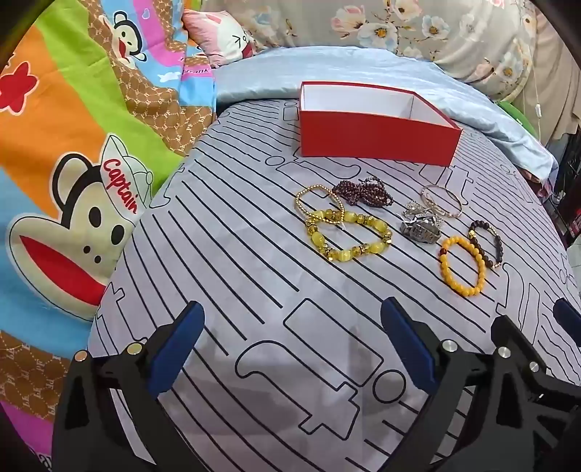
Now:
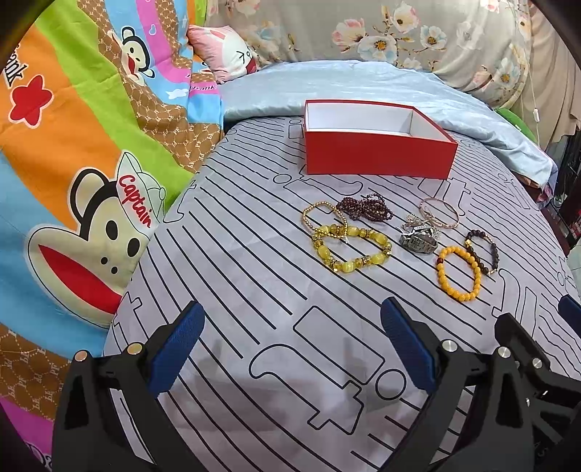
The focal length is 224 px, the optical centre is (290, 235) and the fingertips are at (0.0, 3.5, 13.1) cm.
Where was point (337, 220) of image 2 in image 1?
[333, 204]
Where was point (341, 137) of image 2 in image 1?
[339, 118]
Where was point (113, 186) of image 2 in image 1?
[97, 170]
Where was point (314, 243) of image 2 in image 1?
[308, 229]
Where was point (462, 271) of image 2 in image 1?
[466, 263]
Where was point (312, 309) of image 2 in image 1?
[304, 301]
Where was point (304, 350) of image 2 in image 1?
[295, 347]
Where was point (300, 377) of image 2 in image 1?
[291, 377]
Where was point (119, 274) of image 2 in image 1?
[102, 264]
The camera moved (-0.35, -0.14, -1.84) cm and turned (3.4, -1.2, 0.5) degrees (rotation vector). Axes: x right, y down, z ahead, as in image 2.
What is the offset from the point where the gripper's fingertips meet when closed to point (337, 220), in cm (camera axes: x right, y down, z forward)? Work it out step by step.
Match in image 1: (333, 204)
Lens distortion: small
With the camera's turn undone = (333, 204) rotated by (-3.4, 1.2, -0.5) degrees = (337, 217)
Disparity in y = 217 - 220 = -3 px, too small to triangulate
Estimated depth ≈ 24.9 cm
Right of the camera ≈ 5.3 cm
Down from the camera ≈ -1.8 cm
From the fingertips = (right, down, depth) - fingertips = (5.3, -1.8, 24.9) - (0.0, 3.5, 13.1) = (5.3, -5.3, 11.8) cm
Between the fingers? no
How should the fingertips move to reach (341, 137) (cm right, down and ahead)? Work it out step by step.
Match in image 1: (339, 118)
Lens distortion: too large to triangulate
Estimated depth ≈ 26.0 cm
Right of the camera ≈ 6.5 cm
Down from the camera ≈ -12.5 cm
From the fingertips = (right, down, depth) - fingertips = (6.5, -12.5, 26.0) - (0.0, 3.5, 13.1) = (6.5, -16.0, 12.9) cm
Between the fingers? no
